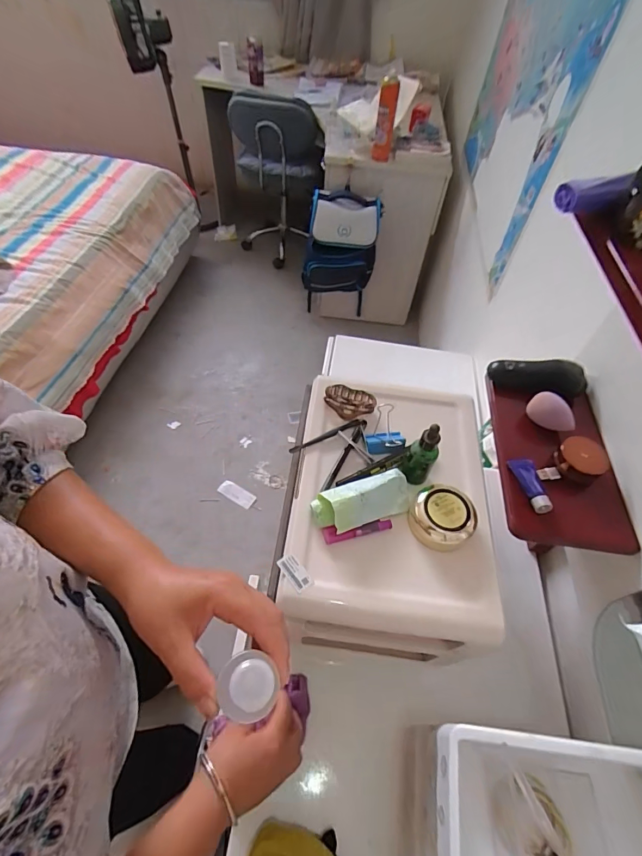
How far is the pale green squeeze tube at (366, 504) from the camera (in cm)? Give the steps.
Edges: (312, 518), (410, 487)
Real size: about 11.5 cm
Size in the image = sqrt((410 - 312)^2 + (518 - 487)^2) = 103 px
Focal length: about 410 px
Depth = focal length * real size / size in the image = 410 * 11.5 / 103 = 45.8 cm
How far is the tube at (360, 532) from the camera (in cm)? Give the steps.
Edges: (323, 537), (391, 521)
Real size: about 7.8 cm
Size in the image = sqrt((391 - 323)^2 + (537 - 521)^2) = 70 px
Depth = focal length * real size / size in the image = 410 * 7.8 / 70 = 45.7 cm
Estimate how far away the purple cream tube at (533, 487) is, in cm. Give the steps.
Edges: (516, 459), (549, 513)
Real size: about 7.0 cm
Size in the image = sqrt((549 - 516)^2 + (513 - 459)^2) = 63 px
Depth = focal length * real size / size in the image = 410 * 7.0 / 63 = 45.6 cm
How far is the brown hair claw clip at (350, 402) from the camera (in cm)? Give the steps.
Edges: (324, 395), (374, 410)
Real size: about 7.1 cm
Size in the image = sqrt((374 - 324)^2 + (410 - 395)^2) = 52 px
Depth = focal length * real size / size in the image = 410 * 7.1 / 52 = 56.0 cm
